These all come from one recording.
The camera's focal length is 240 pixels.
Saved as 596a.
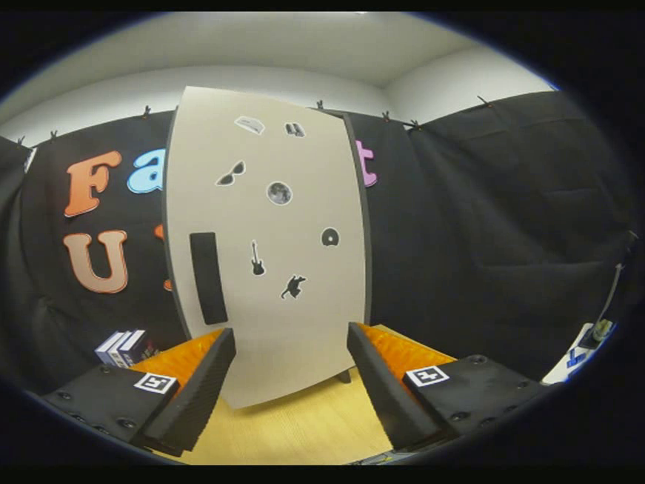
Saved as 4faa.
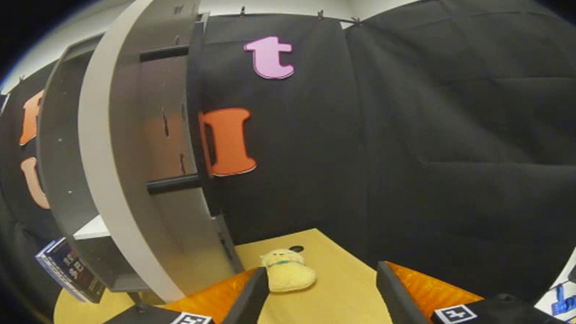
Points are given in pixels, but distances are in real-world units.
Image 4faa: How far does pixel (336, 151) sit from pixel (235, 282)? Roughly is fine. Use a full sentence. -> In the real scene, pixel (235, 282) and pixel (336, 151) are separated by 40 inches, point to point.
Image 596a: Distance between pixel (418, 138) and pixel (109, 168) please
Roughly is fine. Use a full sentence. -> Measured in 3D, the distance from pixel (418, 138) to pixel (109, 168) is 61 inches.
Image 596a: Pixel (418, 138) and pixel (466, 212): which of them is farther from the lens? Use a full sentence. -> Out of pixel (418, 138) and pixel (466, 212), the one further from the camera is pixel (418, 138).
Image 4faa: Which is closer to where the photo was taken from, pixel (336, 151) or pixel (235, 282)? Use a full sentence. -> Between pixel (235, 282) and pixel (336, 151), the nearer to the camera turns out to be pixel (235, 282).
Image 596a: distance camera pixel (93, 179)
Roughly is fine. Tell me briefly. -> Looking through the camera, pixel (93, 179) is about 25 inches away.
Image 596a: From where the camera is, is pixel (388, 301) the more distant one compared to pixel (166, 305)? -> yes
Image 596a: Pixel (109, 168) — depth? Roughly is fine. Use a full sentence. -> The distance between the camera and pixel (109, 168) comes out to 26 inches.
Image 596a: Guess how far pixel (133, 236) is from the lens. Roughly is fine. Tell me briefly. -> In camera coordinates, pixel (133, 236) has a depth of 27 inches.
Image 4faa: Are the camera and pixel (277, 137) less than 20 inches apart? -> no
